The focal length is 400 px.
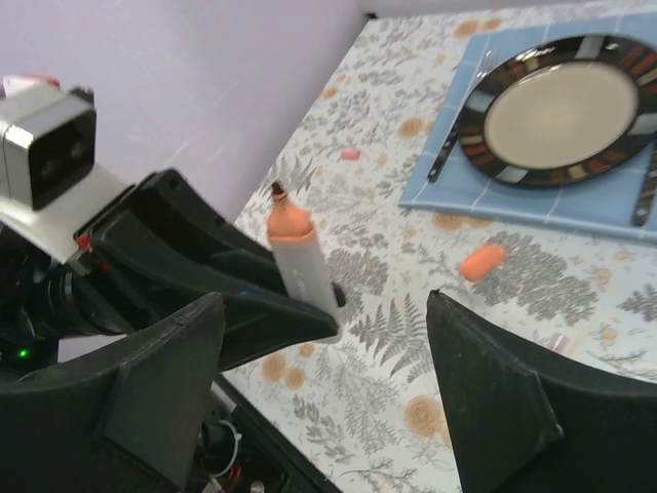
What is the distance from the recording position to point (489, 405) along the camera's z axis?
0.091 m

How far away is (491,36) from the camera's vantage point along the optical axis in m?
0.601

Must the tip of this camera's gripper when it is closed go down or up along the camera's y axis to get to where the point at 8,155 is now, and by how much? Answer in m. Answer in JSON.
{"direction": "up", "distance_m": 0.056}

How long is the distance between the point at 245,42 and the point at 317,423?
615 mm

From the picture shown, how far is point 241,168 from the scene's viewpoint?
29.82 inches

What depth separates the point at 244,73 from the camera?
70.3 centimetres

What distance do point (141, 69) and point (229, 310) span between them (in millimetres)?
536

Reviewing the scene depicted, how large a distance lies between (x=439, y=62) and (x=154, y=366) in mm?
684

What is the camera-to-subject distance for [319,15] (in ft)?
2.541

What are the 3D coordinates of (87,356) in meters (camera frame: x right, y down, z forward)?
(-0.053, 0.023, 0.088)

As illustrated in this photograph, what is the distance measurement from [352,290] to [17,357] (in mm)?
367

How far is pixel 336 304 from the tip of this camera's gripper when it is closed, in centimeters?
6.5

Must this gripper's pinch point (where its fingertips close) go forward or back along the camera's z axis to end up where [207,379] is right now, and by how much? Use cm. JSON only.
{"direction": "back", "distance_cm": 2.1}

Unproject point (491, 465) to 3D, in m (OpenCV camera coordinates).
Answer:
(0.037, 0.048, 0.090)

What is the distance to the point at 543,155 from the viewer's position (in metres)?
0.464

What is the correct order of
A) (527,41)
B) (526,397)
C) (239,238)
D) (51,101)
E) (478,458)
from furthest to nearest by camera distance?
(527,41), (239,238), (51,101), (478,458), (526,397)

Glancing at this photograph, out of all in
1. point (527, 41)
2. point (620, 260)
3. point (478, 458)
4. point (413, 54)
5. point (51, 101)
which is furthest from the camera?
point (413, 54)

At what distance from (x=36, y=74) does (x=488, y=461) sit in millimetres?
645

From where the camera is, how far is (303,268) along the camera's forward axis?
7.54 inches

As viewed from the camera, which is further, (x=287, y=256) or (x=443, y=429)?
(x=443, y=429)

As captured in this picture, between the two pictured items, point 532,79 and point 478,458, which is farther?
point 532,79

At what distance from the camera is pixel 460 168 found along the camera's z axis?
20.80 inches

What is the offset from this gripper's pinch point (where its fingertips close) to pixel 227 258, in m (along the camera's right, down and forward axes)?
(-0.054, -0.015, 0.072)

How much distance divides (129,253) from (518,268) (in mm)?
391

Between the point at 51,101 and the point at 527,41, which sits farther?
the point at 527,41

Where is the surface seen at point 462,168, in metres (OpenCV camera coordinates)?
(0.175, -0.107, 0.527)

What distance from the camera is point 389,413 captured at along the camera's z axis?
1.436 ft
